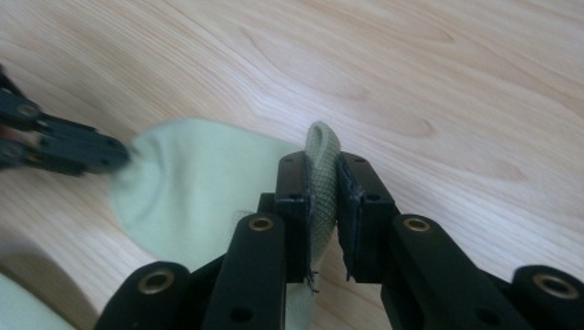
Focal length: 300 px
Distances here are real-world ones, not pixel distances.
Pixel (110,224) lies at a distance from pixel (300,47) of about 158 millimetres.
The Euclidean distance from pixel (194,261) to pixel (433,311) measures 132 millimetres.
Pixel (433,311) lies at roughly 51 millimetres from the camera.
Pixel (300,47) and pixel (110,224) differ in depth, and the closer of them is pixel (110,224).
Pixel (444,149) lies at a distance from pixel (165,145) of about 161 millimetres.
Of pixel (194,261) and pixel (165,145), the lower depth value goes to pixel (194,261).
